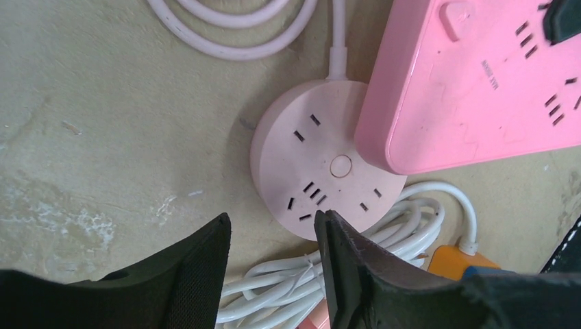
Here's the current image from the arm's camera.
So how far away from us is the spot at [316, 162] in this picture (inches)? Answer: Roughly 6.7 in.
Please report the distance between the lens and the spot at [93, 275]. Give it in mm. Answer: Estimated at 178 mm.
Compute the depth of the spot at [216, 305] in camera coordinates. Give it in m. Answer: Estimated at 0.118 m.
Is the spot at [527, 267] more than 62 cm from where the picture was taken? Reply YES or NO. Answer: NO
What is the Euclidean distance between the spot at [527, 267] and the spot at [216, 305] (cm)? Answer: Estimated: 35.3 cm.
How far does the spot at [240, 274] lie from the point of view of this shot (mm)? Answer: Somewhere near 209 mm.
